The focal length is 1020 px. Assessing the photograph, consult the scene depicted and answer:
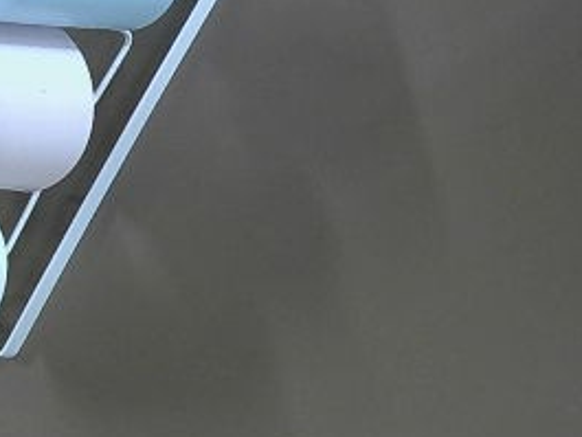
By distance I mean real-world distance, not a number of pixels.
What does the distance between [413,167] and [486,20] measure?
0.258ft

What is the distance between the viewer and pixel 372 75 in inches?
19.62

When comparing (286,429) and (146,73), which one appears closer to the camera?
(286,429)

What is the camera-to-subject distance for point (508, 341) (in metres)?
0.461

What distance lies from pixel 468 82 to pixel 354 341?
0.441ft

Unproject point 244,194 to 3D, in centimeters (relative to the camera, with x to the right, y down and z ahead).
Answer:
(-2.3, -1.2, 50.5)

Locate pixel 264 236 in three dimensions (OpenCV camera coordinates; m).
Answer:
(-0.013, 0.009, 0.498)

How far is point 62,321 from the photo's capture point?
517 mm

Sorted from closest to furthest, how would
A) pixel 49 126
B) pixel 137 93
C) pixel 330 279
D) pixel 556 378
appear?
1. pixel 49 126
2. pixel 556 378
3. pixel 330 279
4. pixel 137 93

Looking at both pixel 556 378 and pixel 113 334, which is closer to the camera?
pixel 556 378

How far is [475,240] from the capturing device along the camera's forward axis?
18.61 inches

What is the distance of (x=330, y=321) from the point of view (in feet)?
1.585

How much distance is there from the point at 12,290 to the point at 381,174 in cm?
19.7

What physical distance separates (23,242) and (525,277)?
9.95 inches

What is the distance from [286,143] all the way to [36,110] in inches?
5.42

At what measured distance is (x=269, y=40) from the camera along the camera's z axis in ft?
1.688

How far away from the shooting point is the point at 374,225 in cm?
48.6

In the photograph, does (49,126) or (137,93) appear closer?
(49,126)

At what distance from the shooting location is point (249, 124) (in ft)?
1.673

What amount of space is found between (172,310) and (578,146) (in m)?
0.209

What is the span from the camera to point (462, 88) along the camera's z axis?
48.6 cm

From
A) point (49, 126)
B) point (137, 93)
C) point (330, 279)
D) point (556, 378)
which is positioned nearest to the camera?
point (49, 126)

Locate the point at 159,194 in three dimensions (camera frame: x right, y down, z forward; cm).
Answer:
(-6.6, -1.2, 51.6)
